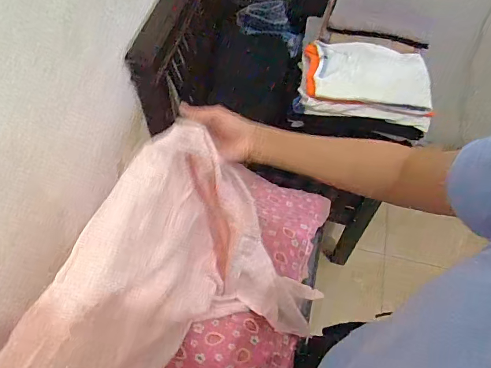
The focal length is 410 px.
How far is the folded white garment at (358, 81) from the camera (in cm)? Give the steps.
Endpoints: (301, 72), (431, 93)
Physical size ≈ 32.7 cm
Size in pixels = sqrt((431 - 301)^2 + (93 - 72)^2) = 132 px
Depth = focal length * physical size / size in pixels = 410 * 32.7 / 132 = 101.6 cm
